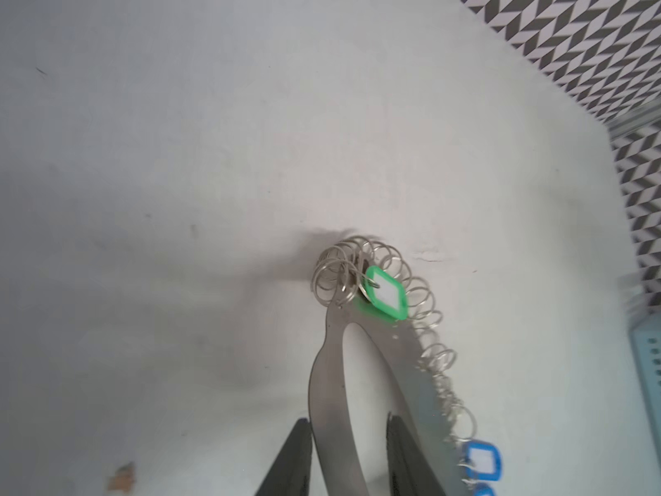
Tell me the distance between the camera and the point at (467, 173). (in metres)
0.270m
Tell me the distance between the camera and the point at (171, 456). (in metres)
0.108m
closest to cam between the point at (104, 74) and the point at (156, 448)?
the point at (156, 448)
